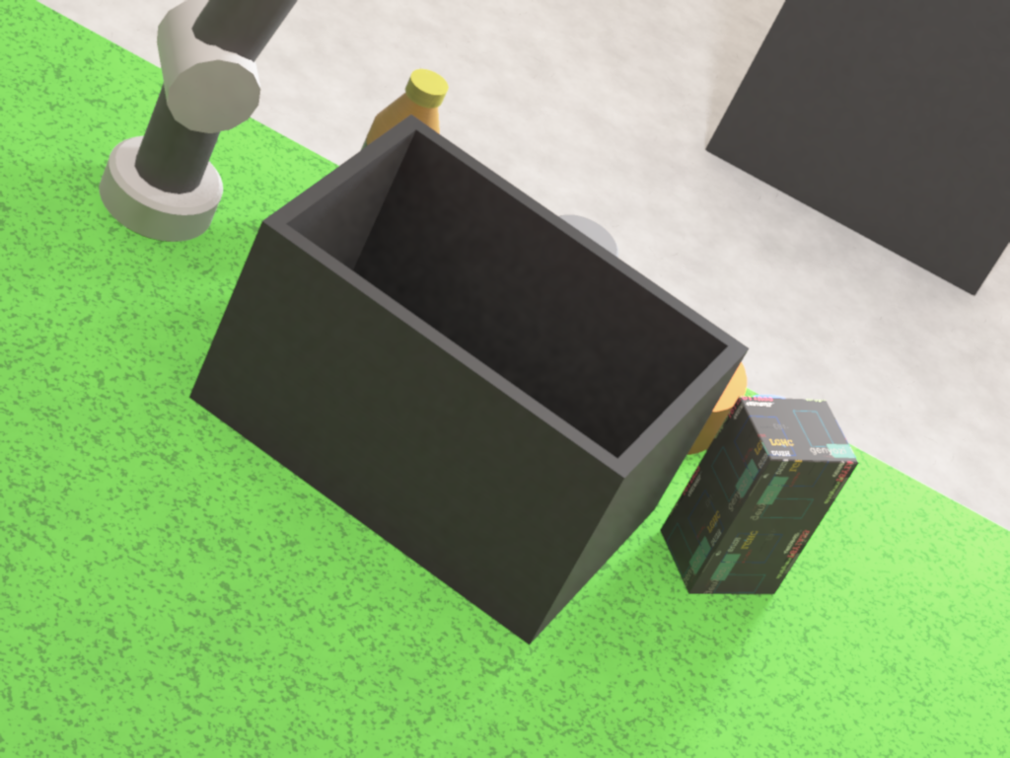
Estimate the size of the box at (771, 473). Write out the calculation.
True size ≈ 16.5 cm
Opposite edges: (700, 593), (816, 399)
Size in the image = √((816 - 700)² + (593 - 399)²) = 226 px
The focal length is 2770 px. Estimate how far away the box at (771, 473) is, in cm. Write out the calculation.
Depth = focal length · true size / size in the image = 2770 · 16.5 / 226 = 202.2 cm
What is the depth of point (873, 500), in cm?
216.6
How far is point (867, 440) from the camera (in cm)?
381.5
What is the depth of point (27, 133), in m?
2.106
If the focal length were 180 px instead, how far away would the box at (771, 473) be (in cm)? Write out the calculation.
Depth = focal length · true size / size in the image = 180 · 16.5 / 226 = 13.1 cm
